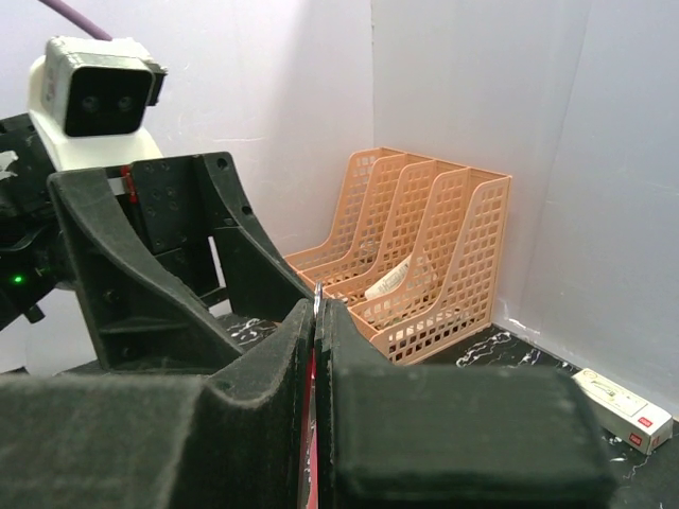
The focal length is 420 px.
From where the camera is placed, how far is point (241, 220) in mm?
239

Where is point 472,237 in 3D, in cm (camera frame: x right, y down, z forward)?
(20.3, -3.3, 63.9)

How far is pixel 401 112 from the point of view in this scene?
2.803 ft

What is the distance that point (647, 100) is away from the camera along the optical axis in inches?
20.29

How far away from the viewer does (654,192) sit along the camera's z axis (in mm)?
534

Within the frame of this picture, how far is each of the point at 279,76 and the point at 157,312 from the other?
2.223 ft

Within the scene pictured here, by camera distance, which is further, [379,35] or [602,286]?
[379,35]

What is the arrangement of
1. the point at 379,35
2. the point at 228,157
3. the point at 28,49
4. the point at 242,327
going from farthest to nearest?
the point at 379,35
the point at 242,327
the point at 28,49
the point at 228,157

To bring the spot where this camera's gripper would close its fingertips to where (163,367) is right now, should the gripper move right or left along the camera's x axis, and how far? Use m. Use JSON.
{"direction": "left", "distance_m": 0.077}

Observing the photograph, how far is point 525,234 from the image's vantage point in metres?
0.698

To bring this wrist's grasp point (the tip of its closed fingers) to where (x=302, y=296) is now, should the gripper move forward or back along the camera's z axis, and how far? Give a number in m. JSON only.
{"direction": "forward", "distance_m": 0.071}

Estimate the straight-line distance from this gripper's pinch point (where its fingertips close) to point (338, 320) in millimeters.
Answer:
33

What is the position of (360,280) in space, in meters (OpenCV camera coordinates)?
(0.036, 0.040, 0.762)

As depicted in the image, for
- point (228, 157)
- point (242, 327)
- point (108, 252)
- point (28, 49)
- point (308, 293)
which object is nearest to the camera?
point (108, 252)

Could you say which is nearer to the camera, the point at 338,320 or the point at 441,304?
the point at 338,320

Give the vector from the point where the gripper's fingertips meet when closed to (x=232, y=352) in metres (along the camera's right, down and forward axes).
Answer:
(-0.037, 0.023, 0.026)

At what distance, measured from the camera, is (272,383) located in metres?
0.074

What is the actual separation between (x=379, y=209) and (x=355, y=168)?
102mm

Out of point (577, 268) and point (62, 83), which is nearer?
point (62, 83)

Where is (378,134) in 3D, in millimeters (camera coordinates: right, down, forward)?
(84, -276, 925)

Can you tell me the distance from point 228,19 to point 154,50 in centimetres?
13.5

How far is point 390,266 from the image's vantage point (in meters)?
0.792

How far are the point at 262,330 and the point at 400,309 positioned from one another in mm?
255

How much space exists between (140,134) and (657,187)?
59.8 centimetres

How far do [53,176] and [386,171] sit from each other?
67.4 centimetres

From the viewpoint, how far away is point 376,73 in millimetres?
880

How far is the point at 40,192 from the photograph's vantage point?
0.788 ft
